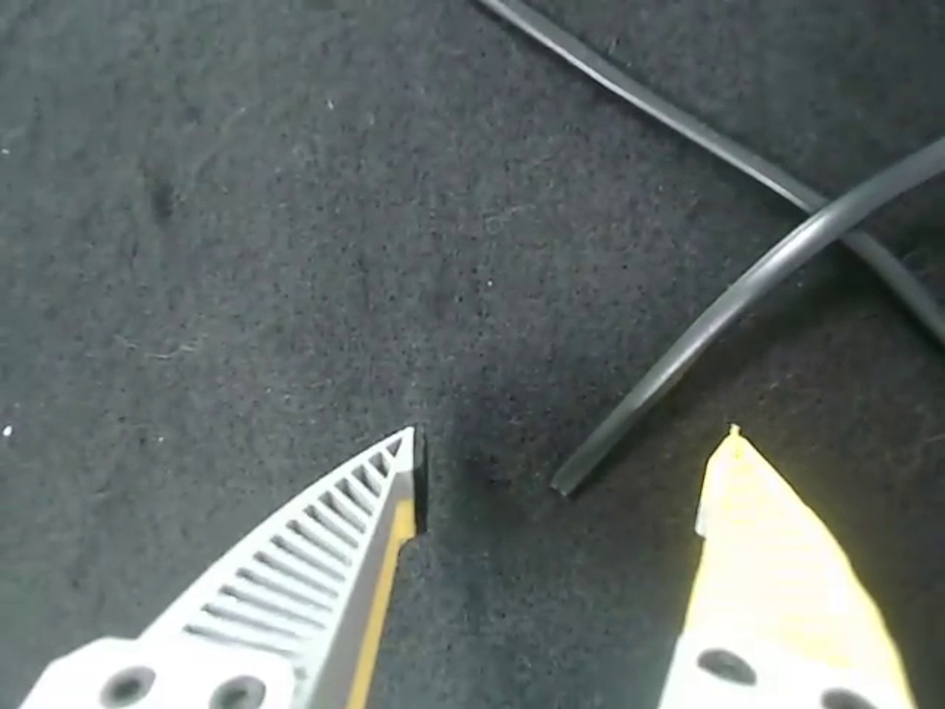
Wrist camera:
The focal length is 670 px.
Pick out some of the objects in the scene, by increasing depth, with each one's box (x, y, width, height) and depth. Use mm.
1. black cable: [478, 0, 467, 349], 114 mm
2. black cable: [551, 137, 394, 358], 117 mm

